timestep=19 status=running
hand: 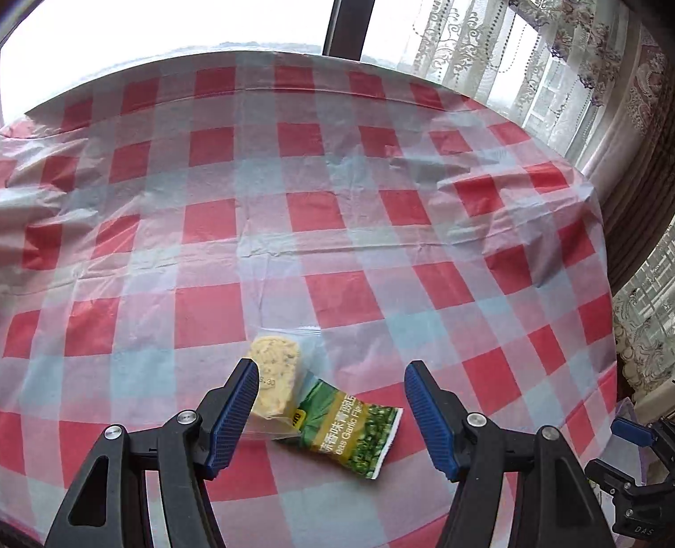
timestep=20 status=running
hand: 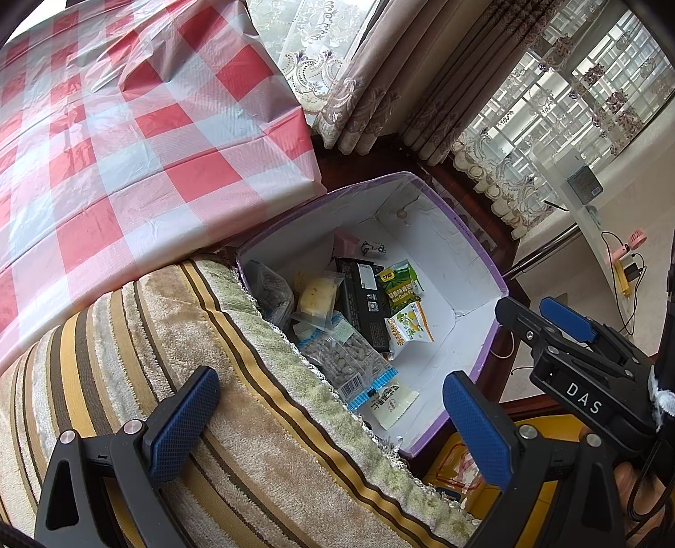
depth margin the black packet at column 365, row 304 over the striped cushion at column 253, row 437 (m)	0.254
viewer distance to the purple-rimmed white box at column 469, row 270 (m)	0.404
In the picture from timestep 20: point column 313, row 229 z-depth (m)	0.332
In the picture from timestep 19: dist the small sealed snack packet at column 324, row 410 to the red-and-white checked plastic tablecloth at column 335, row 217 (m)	0.200
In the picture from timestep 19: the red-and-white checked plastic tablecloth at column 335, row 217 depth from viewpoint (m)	0.292
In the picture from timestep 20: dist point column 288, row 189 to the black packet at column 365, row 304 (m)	0.176
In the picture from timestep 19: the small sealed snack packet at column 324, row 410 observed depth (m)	0.156
